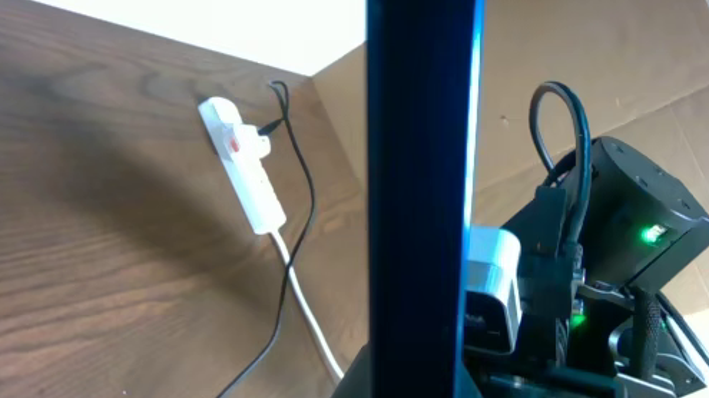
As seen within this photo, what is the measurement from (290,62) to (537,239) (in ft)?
3.02

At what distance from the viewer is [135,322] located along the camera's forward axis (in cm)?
45.8

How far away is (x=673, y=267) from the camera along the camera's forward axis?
21.1cm

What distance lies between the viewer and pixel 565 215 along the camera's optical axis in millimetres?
155

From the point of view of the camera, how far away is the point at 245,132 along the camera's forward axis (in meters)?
0.67

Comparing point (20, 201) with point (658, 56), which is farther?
point (658, 56)

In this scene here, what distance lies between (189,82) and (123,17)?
0.375ft

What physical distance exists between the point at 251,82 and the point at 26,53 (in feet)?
1.35

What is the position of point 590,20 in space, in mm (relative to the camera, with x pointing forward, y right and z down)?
(849, 450, -340)

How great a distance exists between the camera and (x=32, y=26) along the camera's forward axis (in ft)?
1.67

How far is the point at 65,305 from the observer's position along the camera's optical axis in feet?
1.35

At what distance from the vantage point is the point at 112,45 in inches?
23.53

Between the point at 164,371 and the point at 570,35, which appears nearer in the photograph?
the point at 164,371

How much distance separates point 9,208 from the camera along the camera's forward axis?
40.7 centimetres

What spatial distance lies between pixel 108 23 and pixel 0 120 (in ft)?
0.76

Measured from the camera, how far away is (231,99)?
0.78 metres

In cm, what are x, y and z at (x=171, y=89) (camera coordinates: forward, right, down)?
(66.1, -24.7, -14.9)

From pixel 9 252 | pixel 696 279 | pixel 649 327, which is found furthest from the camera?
pixel 696 279

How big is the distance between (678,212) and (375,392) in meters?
0.19

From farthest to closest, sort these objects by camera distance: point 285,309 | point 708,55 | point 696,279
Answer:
point 696,279 → point 708,55 → point 285,309

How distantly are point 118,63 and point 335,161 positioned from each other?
1.718 feet

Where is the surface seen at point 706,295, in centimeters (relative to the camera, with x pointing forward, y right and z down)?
(83.5, 68.6, 18.8)

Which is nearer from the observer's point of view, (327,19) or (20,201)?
(20,201)
